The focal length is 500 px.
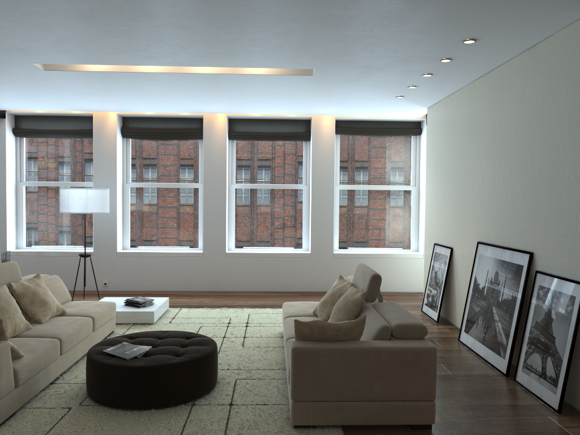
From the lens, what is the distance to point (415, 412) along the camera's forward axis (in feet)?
11.3

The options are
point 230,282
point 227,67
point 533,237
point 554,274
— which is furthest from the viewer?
point 230,282

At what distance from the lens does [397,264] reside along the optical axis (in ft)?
28.5

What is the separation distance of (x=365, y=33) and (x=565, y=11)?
4.93ft

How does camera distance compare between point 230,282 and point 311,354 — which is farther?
point 230,282

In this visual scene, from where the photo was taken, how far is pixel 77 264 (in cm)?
849

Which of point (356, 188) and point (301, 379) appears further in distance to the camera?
point (356, 188)

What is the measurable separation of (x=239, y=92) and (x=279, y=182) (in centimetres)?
260

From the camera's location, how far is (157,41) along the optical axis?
452 cm

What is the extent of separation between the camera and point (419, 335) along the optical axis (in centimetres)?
362

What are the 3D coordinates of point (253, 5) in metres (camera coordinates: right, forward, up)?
(-0.27, 3.66, 1.54)

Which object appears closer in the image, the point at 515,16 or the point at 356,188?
the point at 515,16

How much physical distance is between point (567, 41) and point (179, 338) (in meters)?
4.07

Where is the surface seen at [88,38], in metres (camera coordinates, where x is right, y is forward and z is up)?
(-1.79, 4.46, 1.59)

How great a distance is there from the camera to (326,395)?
3.42m

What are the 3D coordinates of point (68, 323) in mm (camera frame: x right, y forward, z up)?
(-2105, 4780, -1011)

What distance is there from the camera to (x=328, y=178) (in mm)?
8598

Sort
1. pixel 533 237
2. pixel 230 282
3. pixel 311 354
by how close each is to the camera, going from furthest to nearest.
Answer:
pixel 230 282 > pixel 533 237 > pixel 311 354

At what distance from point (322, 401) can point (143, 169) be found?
6.46m

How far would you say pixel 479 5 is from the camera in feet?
11.9

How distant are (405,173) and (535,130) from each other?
4533mm

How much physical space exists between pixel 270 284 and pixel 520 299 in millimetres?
4779

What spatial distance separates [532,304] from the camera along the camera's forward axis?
4388 mm
